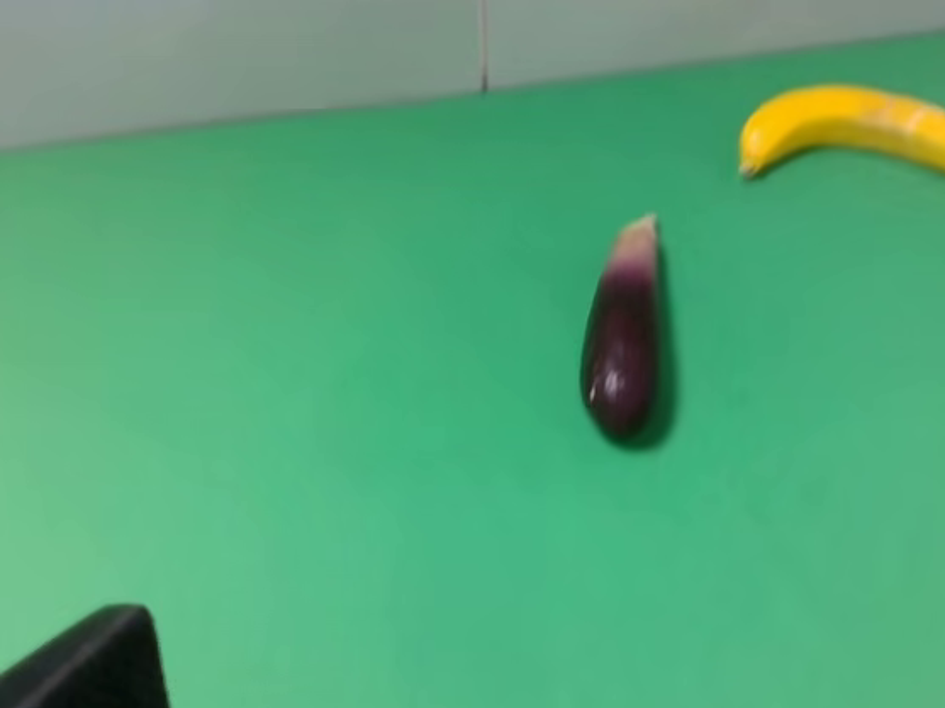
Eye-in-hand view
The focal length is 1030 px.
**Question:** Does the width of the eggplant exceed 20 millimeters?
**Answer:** Yes

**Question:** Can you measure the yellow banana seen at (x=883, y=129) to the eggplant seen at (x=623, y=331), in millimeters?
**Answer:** About 261 millimeters

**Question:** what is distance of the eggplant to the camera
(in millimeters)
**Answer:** About 550 millimeters

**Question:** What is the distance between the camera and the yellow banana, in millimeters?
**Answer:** About 679 millimeters

